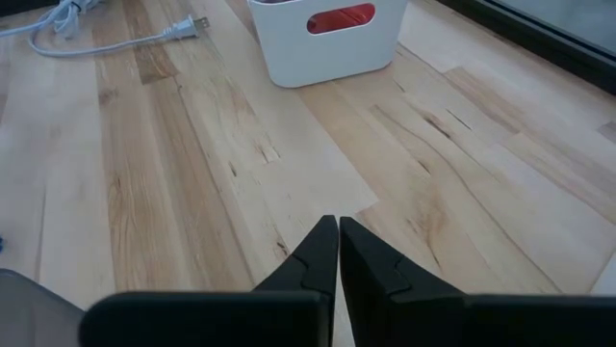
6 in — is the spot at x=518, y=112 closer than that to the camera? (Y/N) N
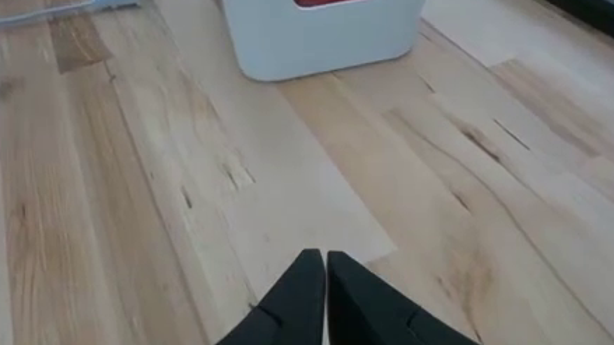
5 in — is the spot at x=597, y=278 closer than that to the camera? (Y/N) N
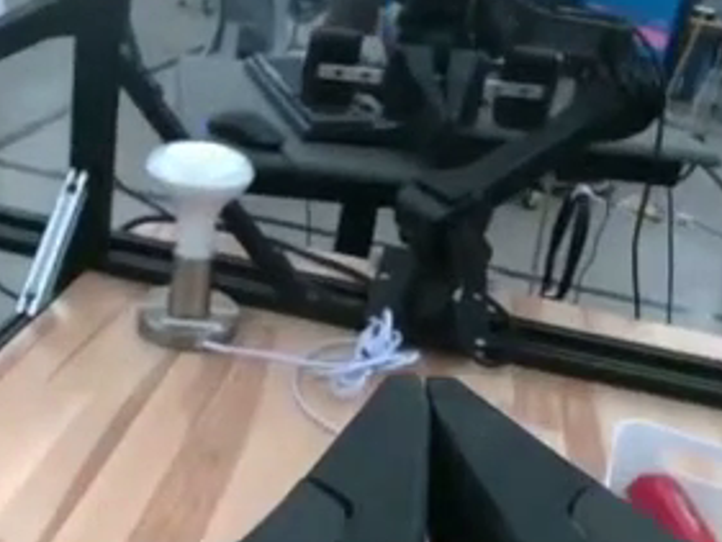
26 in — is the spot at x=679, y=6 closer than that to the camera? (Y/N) N
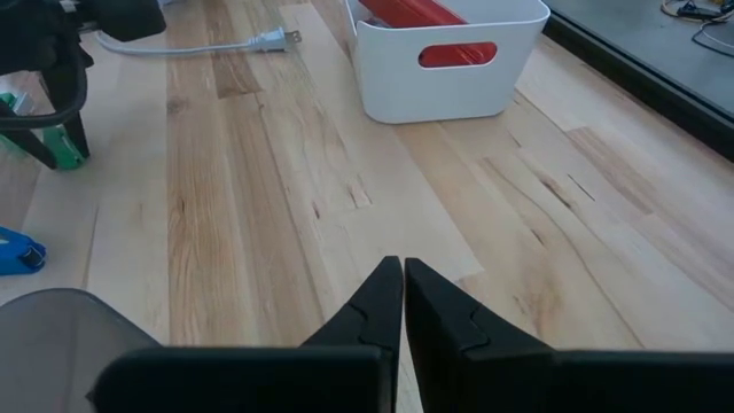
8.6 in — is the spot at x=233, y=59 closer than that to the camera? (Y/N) N
